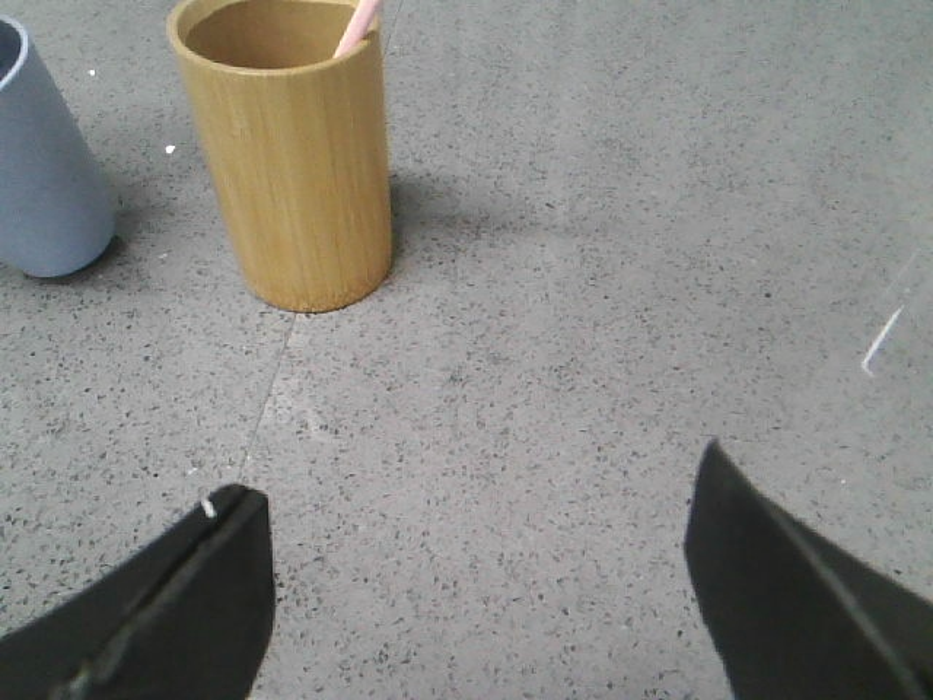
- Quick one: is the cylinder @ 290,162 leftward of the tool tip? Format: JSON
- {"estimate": true}
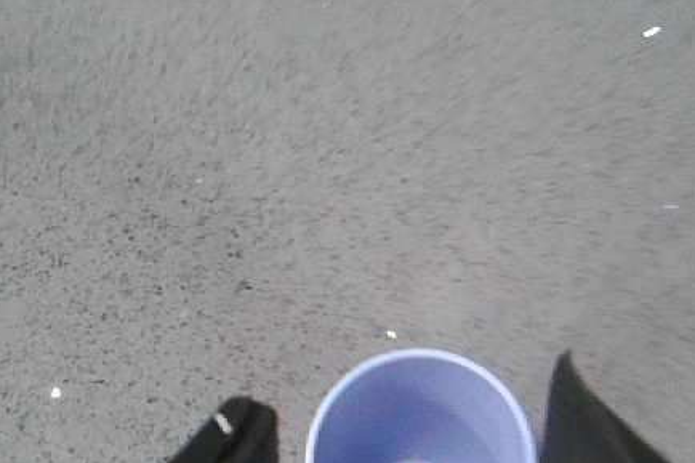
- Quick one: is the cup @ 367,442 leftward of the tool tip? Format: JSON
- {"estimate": true}
